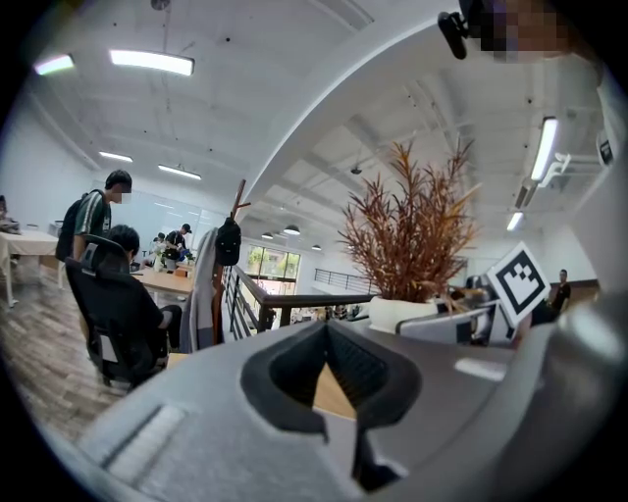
**What's the depth of pixel column 227, row 191 in this frame? Tell me briefly.**
Estimated at 4.13 meters.

**What's the depth of pixel column 323, row 256 in this frame? Tell me briefly.**
Estimated at 6.50 meters.

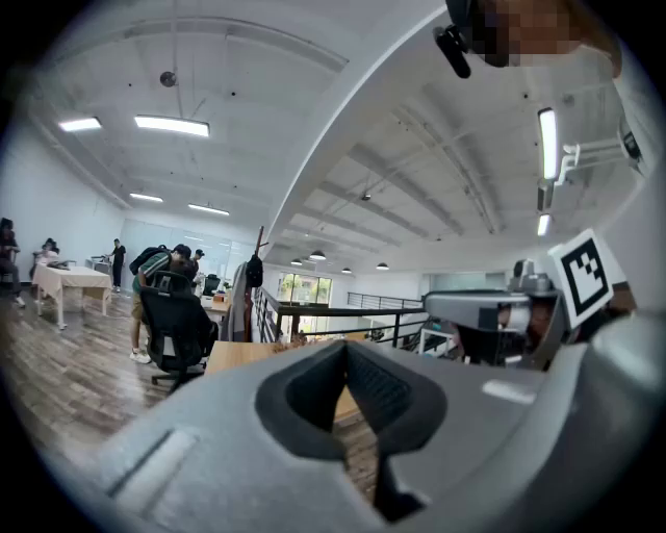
**What's the depth of pixel column 231, row 333 in this frame? Tell me briefly.**
Estimated at 1.13 meters.

**What's the depth of pixel column 312, row 237 in this frame? Tell me briefly.**
Estimated at 6.77 meters.

